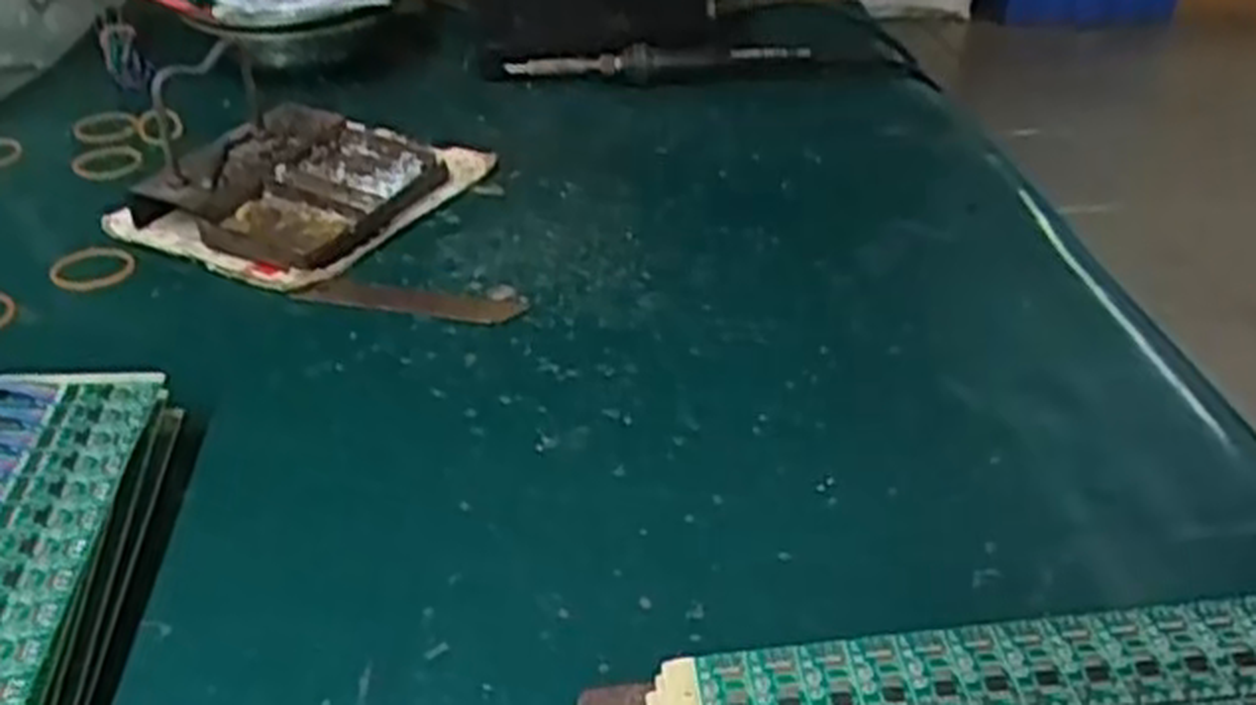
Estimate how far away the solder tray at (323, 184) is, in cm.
53.2
